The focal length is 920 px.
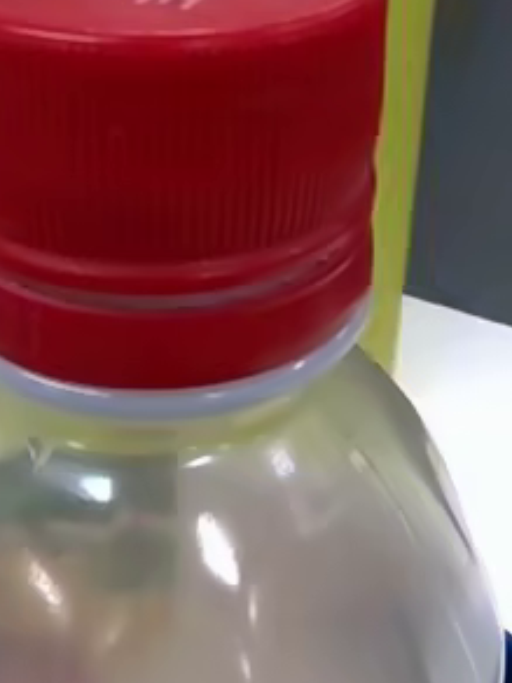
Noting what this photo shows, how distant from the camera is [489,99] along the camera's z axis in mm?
1993

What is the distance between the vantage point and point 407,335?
1.418ft

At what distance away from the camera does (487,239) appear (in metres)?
1.657

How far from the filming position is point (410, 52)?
244mm

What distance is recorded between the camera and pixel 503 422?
1.277ft

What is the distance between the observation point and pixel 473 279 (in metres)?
1.584
